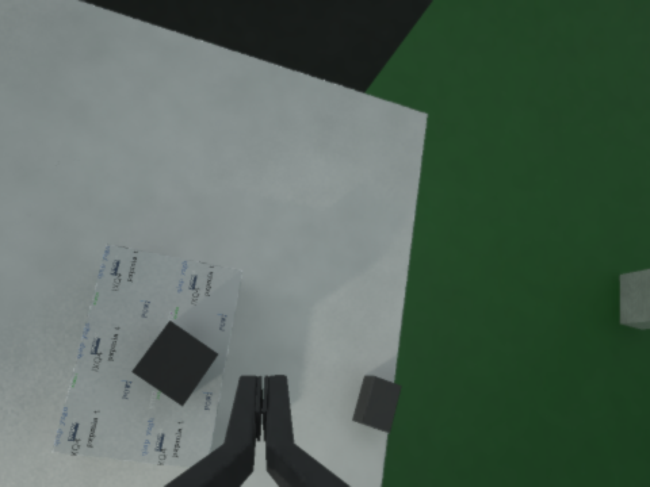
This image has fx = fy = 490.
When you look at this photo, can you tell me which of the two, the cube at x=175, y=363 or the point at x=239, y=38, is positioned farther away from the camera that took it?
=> the point at x=239, y=38
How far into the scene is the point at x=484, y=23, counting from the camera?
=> 181.1 cm.
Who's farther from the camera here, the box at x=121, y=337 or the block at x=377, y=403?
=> The more distant is the block.
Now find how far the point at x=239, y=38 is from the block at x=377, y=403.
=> 61.4 cm or so.
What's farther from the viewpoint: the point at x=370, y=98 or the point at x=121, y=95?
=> The point at x=370, y=98 is farther.
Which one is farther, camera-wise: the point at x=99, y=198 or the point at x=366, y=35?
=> The point at x=366, y=35, by depth.
